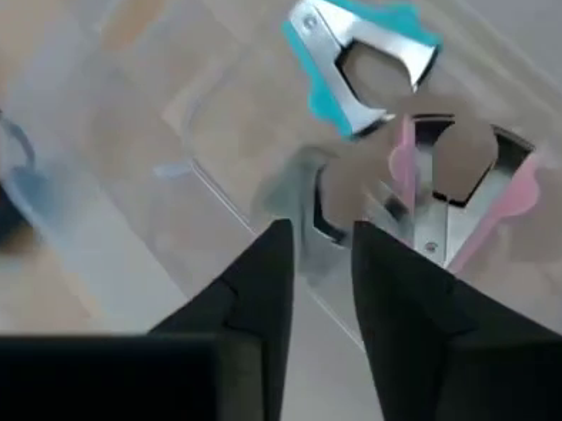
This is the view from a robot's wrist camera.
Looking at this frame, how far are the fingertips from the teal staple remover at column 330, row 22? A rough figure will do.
9 cm

